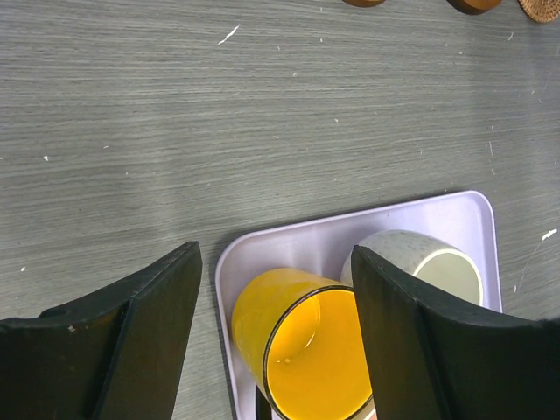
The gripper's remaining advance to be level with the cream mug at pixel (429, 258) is 4.2 cm.
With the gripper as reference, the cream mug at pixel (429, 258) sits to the right.
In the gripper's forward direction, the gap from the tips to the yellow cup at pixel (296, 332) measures 1.8 cm.
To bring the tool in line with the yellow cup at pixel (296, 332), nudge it right.
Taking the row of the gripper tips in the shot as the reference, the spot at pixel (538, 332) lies below it.
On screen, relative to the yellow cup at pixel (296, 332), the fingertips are higher.
